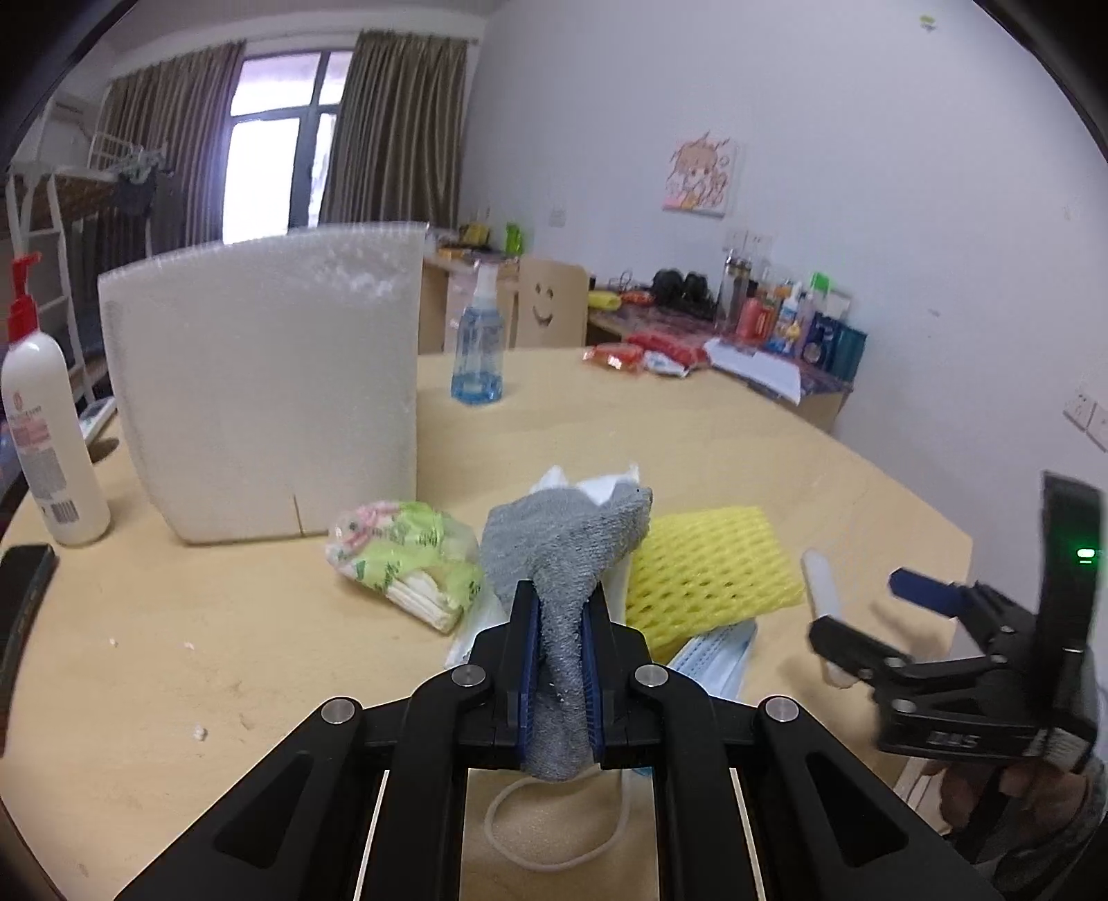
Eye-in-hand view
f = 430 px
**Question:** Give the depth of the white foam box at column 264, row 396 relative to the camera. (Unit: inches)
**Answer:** Maybe 6.5 inches.

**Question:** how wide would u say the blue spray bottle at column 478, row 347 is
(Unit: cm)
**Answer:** 4.3 centimetres

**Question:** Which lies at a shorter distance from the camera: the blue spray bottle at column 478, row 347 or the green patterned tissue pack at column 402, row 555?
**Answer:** The green patterned tissue pack, I think.

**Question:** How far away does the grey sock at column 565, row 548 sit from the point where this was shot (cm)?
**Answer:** 11.0 centimetres, roughly.

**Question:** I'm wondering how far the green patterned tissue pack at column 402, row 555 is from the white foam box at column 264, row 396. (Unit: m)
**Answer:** Around 0.102 metres.

